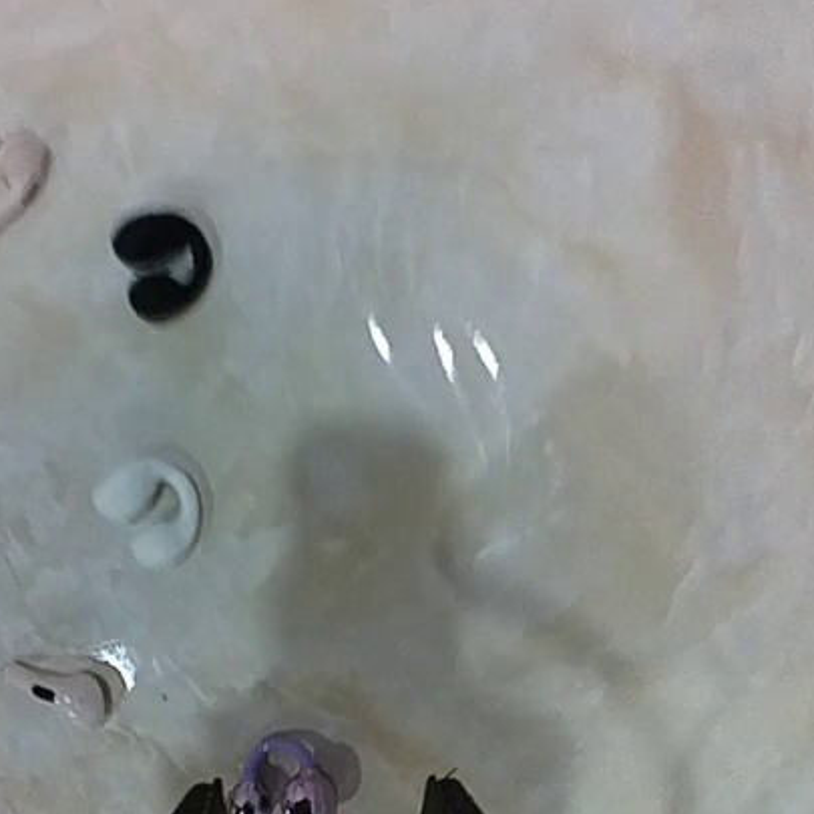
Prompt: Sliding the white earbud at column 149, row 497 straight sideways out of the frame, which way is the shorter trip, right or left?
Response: left

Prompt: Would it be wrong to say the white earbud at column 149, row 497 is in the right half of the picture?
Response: yes

